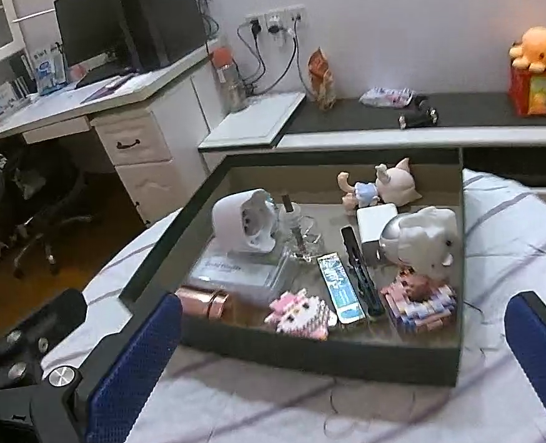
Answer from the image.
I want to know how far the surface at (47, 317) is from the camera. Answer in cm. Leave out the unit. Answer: 14.0
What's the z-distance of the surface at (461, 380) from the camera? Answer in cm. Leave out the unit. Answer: 23.0
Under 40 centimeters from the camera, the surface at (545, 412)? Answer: Yes
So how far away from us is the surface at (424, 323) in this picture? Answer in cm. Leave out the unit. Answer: 26.0
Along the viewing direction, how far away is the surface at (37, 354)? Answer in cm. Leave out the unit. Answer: 12.5
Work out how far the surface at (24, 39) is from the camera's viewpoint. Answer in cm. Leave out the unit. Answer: 188.6
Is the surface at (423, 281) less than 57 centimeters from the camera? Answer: Yes
